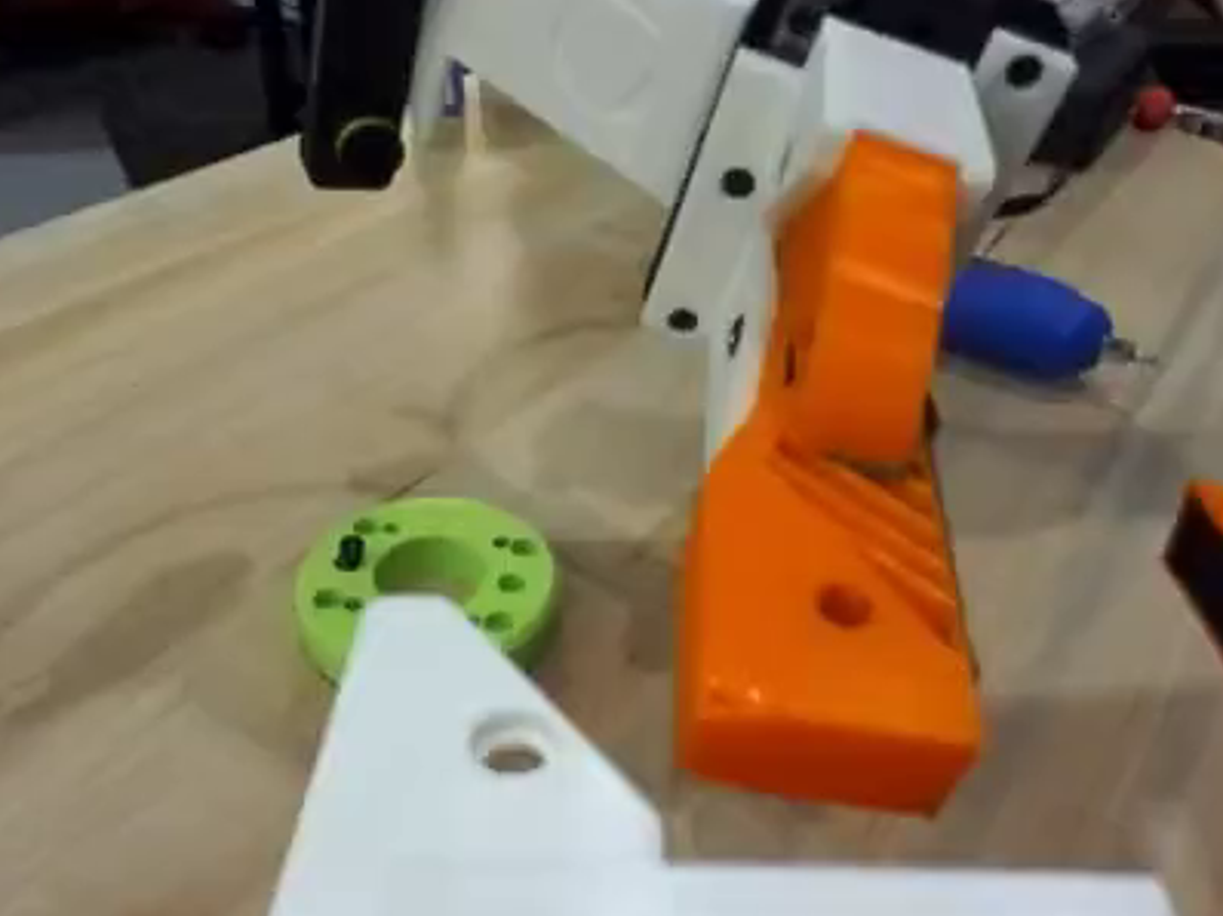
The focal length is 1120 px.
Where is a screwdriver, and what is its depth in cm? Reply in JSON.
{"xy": [1024, 324], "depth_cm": 52.8}
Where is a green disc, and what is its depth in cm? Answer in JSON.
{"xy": [437, 548], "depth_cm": 40.4}
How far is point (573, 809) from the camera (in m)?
0.109
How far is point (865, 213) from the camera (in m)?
0.180
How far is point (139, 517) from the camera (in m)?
0.431
